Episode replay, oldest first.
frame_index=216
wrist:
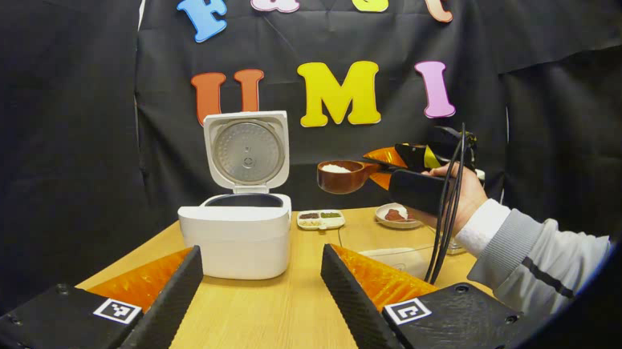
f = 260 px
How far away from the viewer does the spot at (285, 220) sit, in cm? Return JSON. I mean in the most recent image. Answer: {"answer_cm": 46}
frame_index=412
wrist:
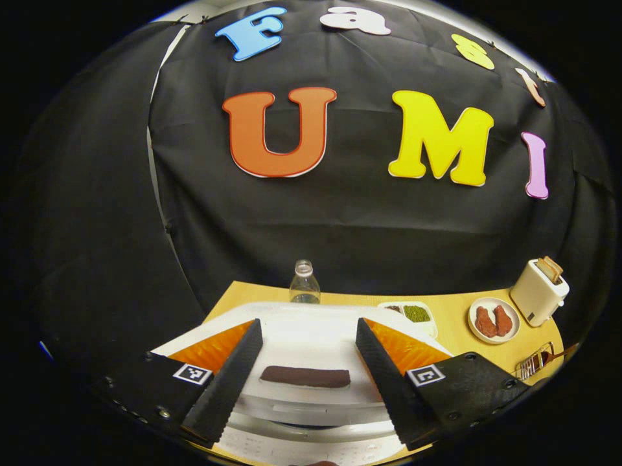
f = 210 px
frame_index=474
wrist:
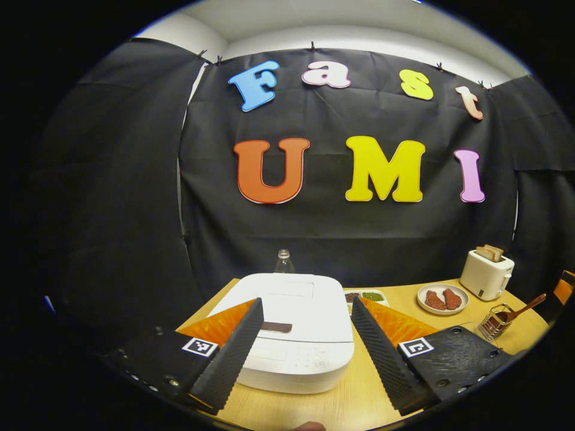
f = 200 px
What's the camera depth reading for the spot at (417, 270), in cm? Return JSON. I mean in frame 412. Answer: {"answer_cm": 60}
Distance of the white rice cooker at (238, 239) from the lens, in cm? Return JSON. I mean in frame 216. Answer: {"answer_cm": 43}
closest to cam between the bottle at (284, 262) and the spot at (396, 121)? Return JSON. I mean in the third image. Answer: {"answer": "bottle at (284, 262)"}
